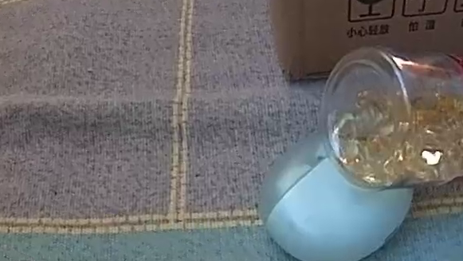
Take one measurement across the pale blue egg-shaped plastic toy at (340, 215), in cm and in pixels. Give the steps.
Physical span ≈ 5.0 cm
Edges: (269, 171), (385, 243)
Span in the image = sqrt((385 - 269)^2 + (243 - 171)^2) = 137 px
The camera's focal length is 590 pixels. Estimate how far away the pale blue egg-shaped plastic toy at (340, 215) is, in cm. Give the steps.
Distance from the camera = focal length * physical span / span in the image = 590 * 5.0 / 137 = 21.5 cm
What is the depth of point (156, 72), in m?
0.280
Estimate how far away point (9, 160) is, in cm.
24.9
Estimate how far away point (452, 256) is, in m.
0.208
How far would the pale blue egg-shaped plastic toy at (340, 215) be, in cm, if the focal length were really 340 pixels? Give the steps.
Distance from the camera = focal length * physical span / span in the image = 340 * 5.0 / 137 = 12.4 cm
